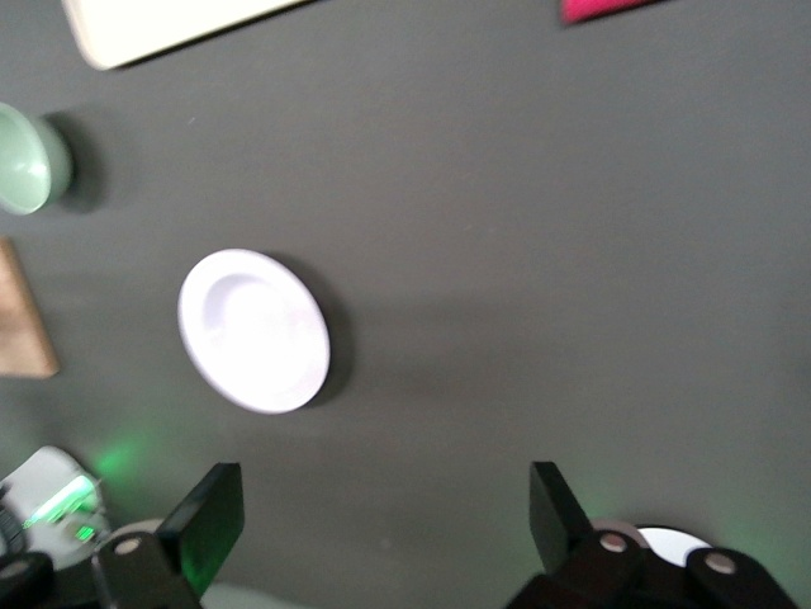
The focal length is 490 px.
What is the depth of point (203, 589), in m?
0.121
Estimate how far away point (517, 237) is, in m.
0.496
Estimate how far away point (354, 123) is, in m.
0.512
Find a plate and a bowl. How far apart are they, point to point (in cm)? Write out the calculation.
Plate: at (255, 336), depth ≈ 64.6 cm
Bowl: at (34, 157), depth ≈ 64.2 cm
Difference across the image ≈ 37.6 cm
Depth difference = 64.6 − 64.2 = 0.4 cm
Distance = √(difference across the image² + depth difference²) = √(37.6² + 0.4²) = 37.6 cm
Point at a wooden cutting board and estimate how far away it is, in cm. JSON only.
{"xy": [27, 352], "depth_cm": 83.5}
